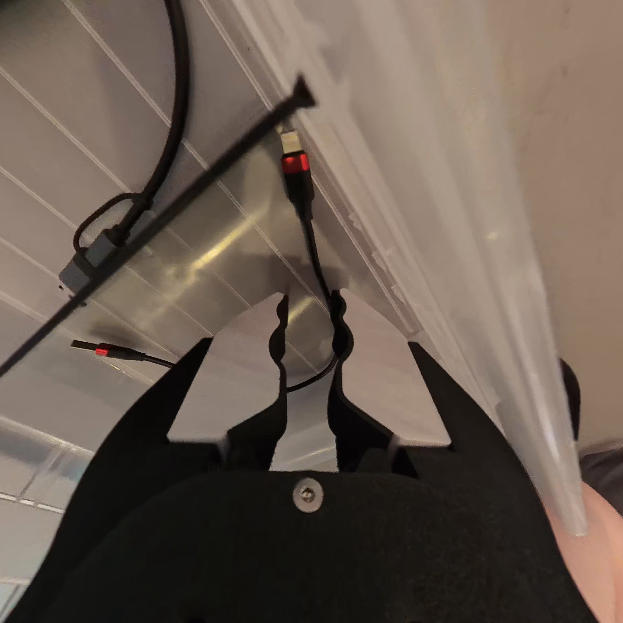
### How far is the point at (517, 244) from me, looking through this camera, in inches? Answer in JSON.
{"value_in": 5.2}

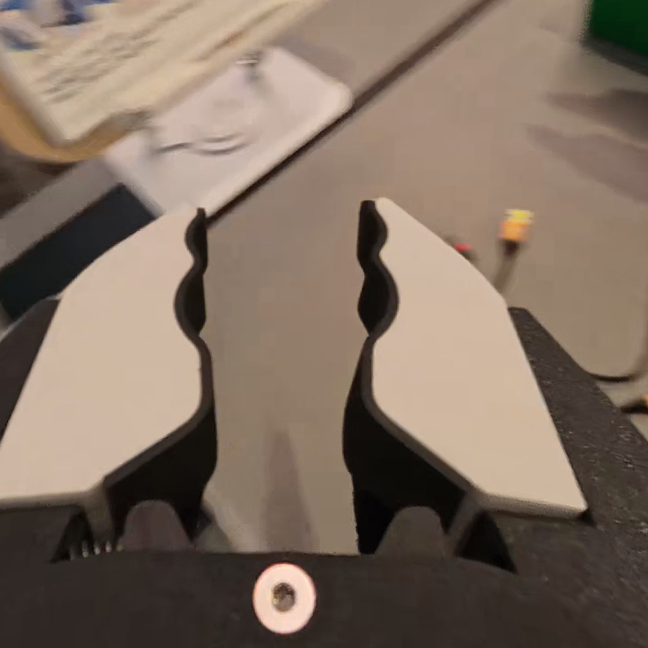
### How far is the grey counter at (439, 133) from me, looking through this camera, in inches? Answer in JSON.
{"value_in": 18.0}

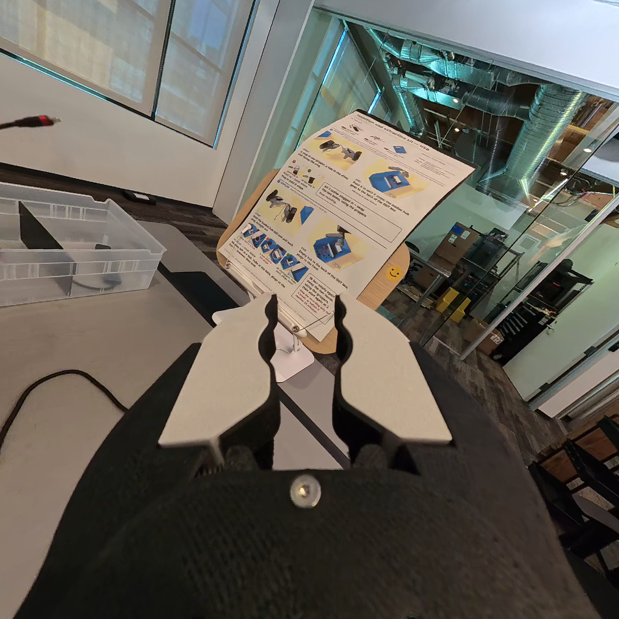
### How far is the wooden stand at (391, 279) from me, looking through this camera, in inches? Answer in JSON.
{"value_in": 16.6}

